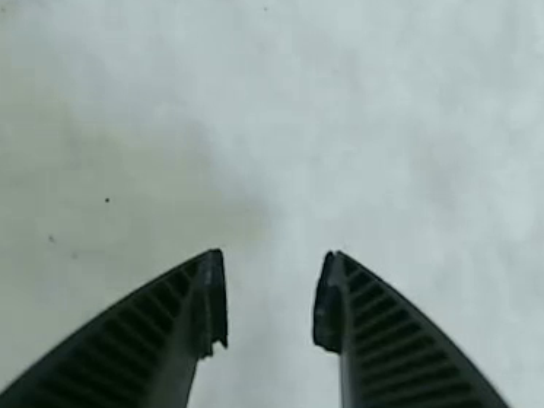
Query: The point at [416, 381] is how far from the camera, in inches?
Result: 3.8 in from the camera.
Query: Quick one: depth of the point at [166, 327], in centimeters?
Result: I'd say 10.6 cm.
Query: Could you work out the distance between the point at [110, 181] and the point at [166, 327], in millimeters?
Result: 49 mm
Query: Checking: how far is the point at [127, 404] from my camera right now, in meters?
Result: 0.089 m.
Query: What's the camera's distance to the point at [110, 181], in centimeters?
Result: Around 14.4 cm.
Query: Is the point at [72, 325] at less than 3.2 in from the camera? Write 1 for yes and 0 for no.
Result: 0
